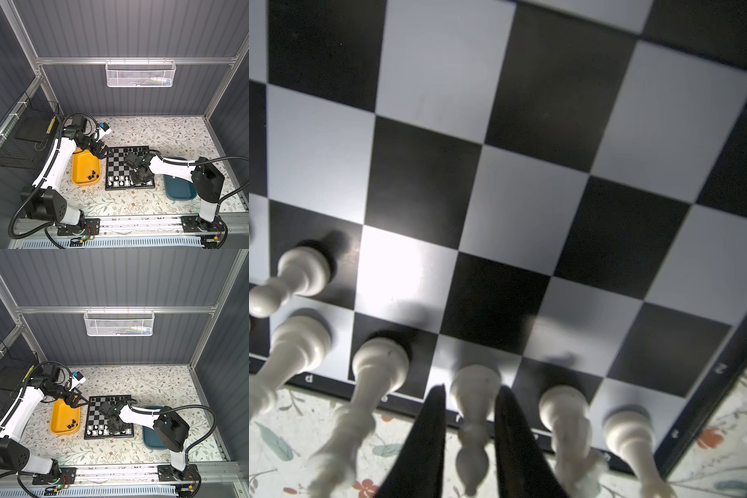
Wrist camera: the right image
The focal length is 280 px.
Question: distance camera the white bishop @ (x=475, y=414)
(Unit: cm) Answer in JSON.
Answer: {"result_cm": 9.1}

